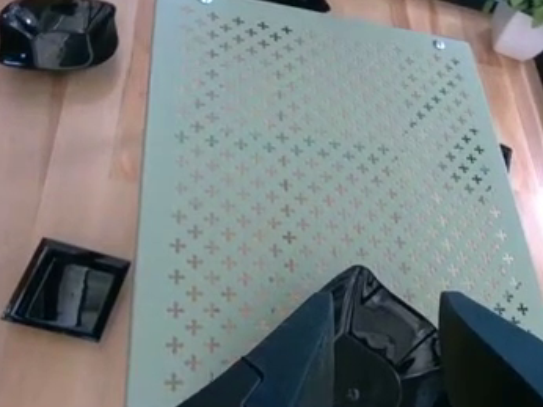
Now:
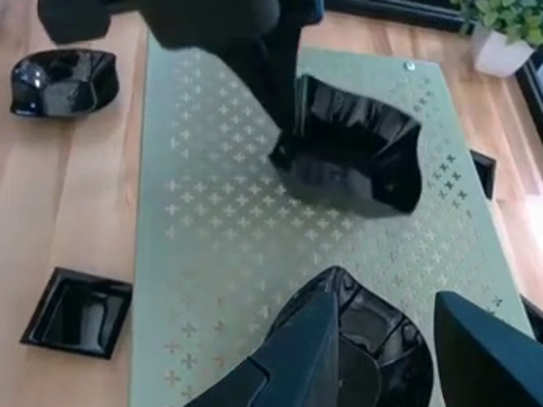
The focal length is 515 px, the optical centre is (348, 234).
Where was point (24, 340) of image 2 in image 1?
[6, 316]
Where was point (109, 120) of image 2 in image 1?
[106, 76]
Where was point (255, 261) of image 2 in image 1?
[268, 253]
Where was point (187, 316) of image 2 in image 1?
[192, 313]
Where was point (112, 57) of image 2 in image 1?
[111, 8]
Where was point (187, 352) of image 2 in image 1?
[191, 354]
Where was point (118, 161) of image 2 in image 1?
[114, 123]
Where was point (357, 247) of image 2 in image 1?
[378, 243]
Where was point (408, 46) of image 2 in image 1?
[427, 20]
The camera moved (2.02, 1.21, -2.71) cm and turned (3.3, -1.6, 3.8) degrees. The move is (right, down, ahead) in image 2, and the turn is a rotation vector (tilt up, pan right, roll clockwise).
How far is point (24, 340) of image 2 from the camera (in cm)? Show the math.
Match in image 1: (6, 316)
Lens distortion: small
Corrected for the turn = (6, 316) rotated by (-3.3, 1.6, -3.8) degrees = (29, 367)
Disparity in y = 367 − 340 = 27 px
Pixels from centre = 367 − 234 = 133 px
Depth = (focal length × move down − pixels from centre × move ahead) ÷ disparity = (515 × 1.21 − 133 × (-2.71)) ÷ 27 = (623.15 − (-360.43)) ÷ 27 = 983.58 ÷ 27 = 36.4 cm
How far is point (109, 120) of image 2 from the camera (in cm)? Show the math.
Match in image 1: (106, 76)
Lens distortion: small
Corrected for the turn = (106, 76) rotated by (-3.3, 1.6, -3.8) degrees = (118, 125)
Disparity in x = 118 − 109 = 9 px, too small to triangulate
Depth ≈ 48.8 cm
